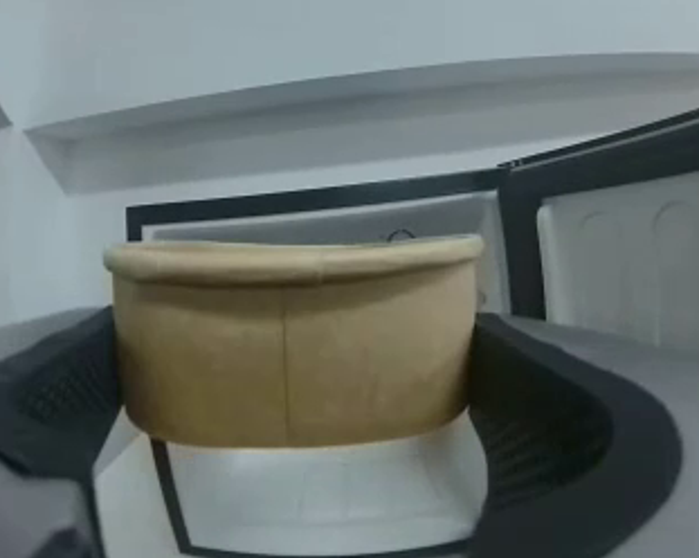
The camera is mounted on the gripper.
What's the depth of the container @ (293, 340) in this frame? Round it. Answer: Approx. 7 cm.
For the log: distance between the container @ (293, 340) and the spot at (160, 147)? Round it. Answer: Approx. 86 cm.
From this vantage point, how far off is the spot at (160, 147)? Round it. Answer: Approx. 72 cm.
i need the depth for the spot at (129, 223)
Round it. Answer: Approx. 32 cm.
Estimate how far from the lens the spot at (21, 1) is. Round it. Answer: Approx. 41 cm.
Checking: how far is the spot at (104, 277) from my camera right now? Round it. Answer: Approx. 77 cm.
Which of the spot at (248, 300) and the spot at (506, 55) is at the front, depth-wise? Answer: The spot at (248, 300).
